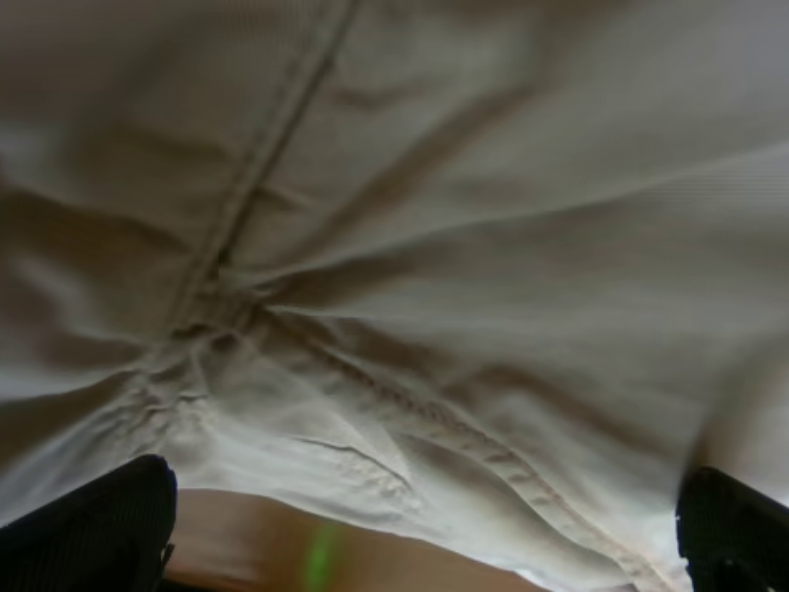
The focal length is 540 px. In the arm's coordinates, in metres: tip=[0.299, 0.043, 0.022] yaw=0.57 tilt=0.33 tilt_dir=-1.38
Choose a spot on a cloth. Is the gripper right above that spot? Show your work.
Cloth: pixel (452, 262)
Going straight down, the gripper lands at: (442, 372)
Error right in the image ~ 0.001 m
Error up in the image ~ 0.028 m
Image right, in the arm's axes = (cos(yaw), sin(yaw)) = (cos(0.57), sin(0.57)) = (0.842, 0.540)
Image up, in the arm's axes = (-sin(yaw), cos(yaw)) = (-0.540, 0.842)
Move = error right * image right + error up * image up = 0.001 * (0.842, 0.540) + 0.028 * (-0.540, 0.842) = (-0.014, 0.024) m
Target = tip + move = (0.299, 0.043) + (-0.014, 0.024) = (0.285, 0.067) m
Distance to move = sqrt((-0.014)**2 + 0.024**2) = 0.028 m
Lined up (within 0.02 m)? 0.028 >= 0.02, so no
